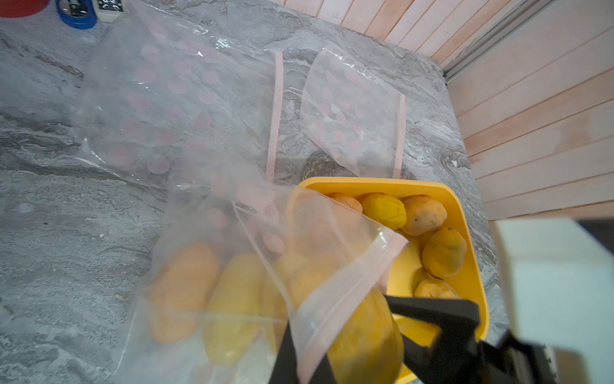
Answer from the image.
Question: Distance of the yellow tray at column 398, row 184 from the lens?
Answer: 35.0 centimetres

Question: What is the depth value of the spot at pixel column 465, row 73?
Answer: 63.5 centimetres

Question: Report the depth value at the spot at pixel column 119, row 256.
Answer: 23.8 centimetres

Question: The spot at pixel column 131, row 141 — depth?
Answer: 27.0 centimetres

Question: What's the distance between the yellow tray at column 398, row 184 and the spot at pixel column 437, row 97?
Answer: 39.1 centimetres

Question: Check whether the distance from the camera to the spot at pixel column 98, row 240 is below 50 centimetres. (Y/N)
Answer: Y

